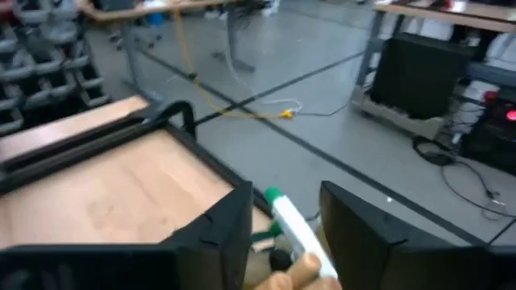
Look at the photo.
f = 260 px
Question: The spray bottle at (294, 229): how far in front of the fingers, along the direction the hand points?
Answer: Around 8.8 cm forward.

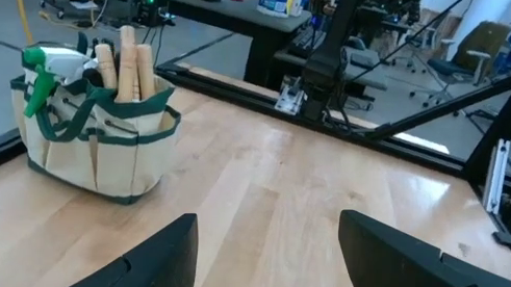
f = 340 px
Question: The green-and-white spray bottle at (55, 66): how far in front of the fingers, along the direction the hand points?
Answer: Around 26.7 cm forward.

